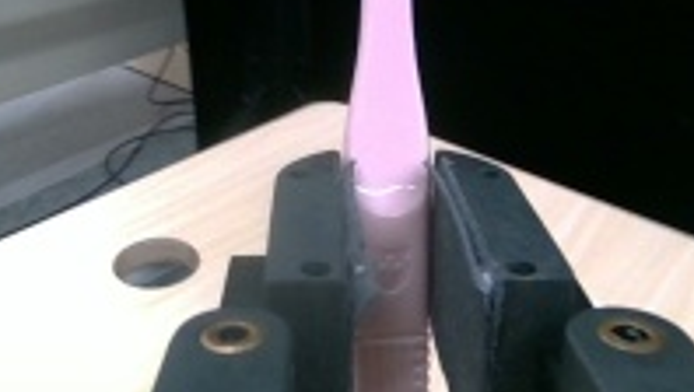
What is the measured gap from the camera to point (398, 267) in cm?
10.1

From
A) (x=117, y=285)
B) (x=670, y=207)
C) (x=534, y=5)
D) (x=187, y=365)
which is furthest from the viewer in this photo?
(x=534, y=5)

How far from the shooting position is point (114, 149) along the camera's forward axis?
1.834 metres

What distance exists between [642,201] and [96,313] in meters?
0.817

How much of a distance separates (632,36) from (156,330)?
79.3 cm

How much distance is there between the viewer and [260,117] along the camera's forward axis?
1.455 meters

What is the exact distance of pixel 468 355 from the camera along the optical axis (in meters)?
0.084

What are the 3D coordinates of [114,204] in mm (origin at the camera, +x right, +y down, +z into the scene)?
(-151, 6, 487)

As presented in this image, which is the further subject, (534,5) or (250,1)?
(250,1)

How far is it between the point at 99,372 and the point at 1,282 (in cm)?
9.7

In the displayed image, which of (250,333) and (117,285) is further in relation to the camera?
(117,285)

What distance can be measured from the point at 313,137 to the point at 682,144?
58.4cm

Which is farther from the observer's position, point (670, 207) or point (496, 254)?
point (670, 207)

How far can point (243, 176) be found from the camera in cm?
53.0

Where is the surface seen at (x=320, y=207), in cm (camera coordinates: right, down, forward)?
(-0.3, 0.1, 9.1)

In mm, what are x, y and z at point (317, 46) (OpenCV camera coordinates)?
(-54, -265, 1344)

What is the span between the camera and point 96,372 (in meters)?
0.362

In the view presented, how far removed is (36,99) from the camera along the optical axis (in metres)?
1.824

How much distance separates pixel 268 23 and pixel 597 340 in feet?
4.434

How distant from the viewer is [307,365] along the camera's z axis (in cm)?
7.8

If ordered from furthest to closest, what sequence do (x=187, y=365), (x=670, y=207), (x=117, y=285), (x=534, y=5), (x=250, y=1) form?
(x=250, y=1)
(x=534, y=5)
(x=670, y=207)
(x=117, y=285)
(x=187, y=365)

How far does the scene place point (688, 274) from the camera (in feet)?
1.520

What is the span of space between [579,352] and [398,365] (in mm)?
35
